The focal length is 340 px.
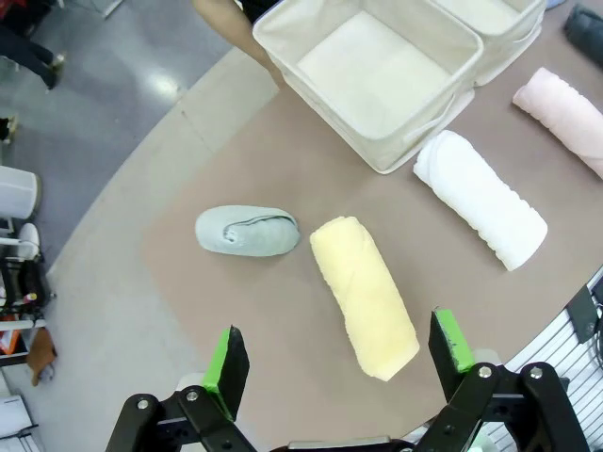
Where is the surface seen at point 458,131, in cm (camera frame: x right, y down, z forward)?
(25.1, -15.6, 48.6)

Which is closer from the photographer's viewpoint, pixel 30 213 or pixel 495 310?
pixel 495 310

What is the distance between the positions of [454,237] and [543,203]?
16.0 centimetres

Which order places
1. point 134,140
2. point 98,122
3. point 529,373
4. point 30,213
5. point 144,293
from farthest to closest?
point 30,213, point 98,122, point 134,140, point 144,293, point 529,373

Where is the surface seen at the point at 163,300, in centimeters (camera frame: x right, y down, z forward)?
(-70.5, 36.7, 165.6)

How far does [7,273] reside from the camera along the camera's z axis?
70.23 inches

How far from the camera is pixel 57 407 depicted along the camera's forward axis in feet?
6.489

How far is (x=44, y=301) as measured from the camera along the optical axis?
2006mm

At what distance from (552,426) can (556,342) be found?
666mm

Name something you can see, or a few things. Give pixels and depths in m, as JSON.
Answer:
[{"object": "pale mint cone-folded towel", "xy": [248, 232], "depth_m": 0.398}]

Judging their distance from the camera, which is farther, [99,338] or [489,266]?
[99,338]

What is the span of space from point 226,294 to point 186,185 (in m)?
0.222

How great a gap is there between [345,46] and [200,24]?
173.4 centimetres

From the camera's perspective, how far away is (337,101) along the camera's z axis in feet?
1.795

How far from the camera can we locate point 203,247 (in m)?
0.598

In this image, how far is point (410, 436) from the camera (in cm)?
57.0

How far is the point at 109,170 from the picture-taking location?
1928 millimetres

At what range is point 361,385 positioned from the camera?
502 mm
